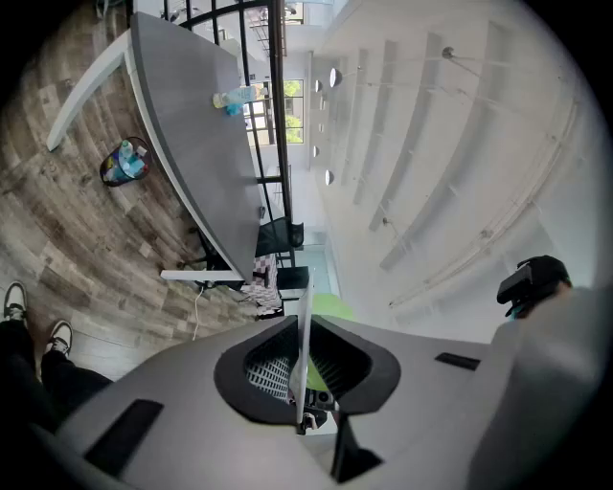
[INFO] the plate at column 305, row 330 distance from lens: 98 millimetres
[INFO] farthest of the point at column 364, row 236 and the point at column 192, row 322: the point at column 364, row 236
[INFO] the plate at column 305, row 330 → the point at column 191, row 258 length: 1525 millimetres
[INFO] the point at column 318, row 120 depth (from camera): 5219 millimetres
